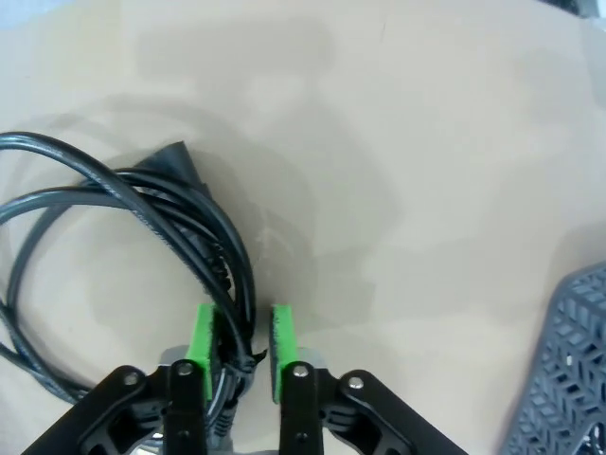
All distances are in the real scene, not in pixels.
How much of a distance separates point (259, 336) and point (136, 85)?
0.13 metres

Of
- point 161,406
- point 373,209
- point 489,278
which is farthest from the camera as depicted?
point 489,278

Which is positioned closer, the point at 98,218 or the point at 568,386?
the point at 98,218

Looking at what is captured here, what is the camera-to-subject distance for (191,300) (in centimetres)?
15.4

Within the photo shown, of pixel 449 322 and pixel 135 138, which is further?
pixel 449 322

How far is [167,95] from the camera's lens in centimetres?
12.5

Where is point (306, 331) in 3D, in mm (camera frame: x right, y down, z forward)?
(1, 46, 166)

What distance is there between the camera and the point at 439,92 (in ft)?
0.45

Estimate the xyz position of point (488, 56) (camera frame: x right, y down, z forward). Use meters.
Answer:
(0.089, -0.087, 0.134)

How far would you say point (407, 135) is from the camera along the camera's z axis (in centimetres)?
14.2

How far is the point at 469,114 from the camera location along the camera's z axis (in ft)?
0.47

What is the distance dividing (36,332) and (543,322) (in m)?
0.32

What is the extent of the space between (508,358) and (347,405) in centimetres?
17.2

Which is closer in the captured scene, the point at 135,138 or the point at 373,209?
the point at 135,138

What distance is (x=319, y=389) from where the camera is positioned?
94 millimetres

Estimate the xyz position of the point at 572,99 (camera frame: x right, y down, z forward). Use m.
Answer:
(0.156, -0.080, 0.145)

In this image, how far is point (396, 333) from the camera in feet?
0.57

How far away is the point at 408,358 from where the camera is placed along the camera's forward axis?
0.593 feet

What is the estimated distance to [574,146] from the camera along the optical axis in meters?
0.15

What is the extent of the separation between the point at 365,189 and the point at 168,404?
11.3cm

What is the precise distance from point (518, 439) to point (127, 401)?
0.29 m

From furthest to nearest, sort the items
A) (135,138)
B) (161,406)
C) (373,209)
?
1. (373,209)
2. (135,138)
3. (161,406)

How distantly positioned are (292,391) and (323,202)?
8.3 cm
